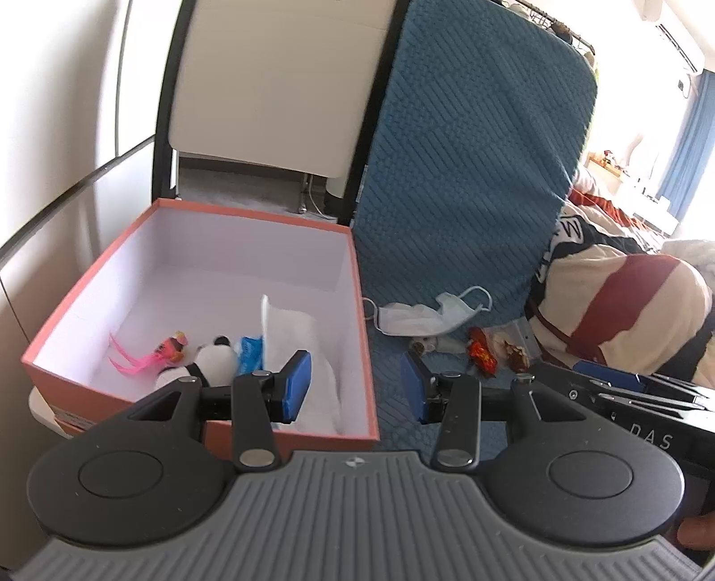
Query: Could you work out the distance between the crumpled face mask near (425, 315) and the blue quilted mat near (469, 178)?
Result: 222 mm
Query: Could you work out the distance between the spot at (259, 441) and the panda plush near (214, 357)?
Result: 282 mm
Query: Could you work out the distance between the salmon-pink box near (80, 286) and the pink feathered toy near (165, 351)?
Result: 129 mm
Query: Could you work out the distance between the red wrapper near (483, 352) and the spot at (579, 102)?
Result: 458 mm
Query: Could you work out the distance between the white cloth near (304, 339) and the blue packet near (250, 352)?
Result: 68 mm
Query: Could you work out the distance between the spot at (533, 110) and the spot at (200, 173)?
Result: 1977 mm
